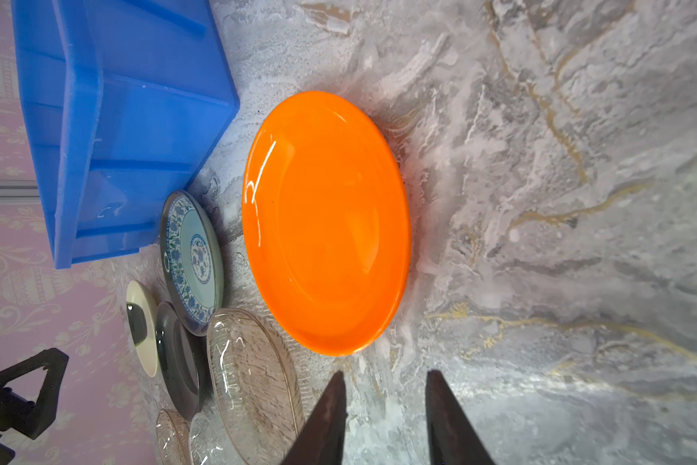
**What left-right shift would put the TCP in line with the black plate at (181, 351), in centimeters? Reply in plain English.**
The horizontal offset in the image from the tool tip to the black plate at (181, 351) is 27.8 cm to the left.

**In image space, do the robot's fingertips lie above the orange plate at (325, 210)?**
No.

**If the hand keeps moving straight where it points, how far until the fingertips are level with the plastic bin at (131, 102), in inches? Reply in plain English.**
The plastic bin at (131, 102) lies ahead of the gripper tips, along the gripper axis, by 5.1 in.

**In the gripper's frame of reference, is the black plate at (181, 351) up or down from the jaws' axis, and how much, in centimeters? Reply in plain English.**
In the gripper's own frame, the vertical correction needed to align with the black plate at (181, 351) is 21.0 cm down.

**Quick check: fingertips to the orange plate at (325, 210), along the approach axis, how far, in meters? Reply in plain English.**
Measured along the approach axis, the fingertips are short of the orange plate at (325, 210) by 0.104 m.

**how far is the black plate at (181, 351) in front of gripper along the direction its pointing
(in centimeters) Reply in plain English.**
Along the gripper's pointing direction, the black plate at (181, 351) lies ahead of the fingertips by 19.7 cm.

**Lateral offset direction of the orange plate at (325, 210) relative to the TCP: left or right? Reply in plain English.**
Relative to the gripper, the orange plate at (325, 210) is on the left.

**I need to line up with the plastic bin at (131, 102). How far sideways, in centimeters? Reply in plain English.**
In the left-right direction, the plastic bin at (131, 102) is displaced from the claw by 16.8 cm to the left.

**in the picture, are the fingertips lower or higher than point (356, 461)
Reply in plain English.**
The fingertips are higher in the picture.

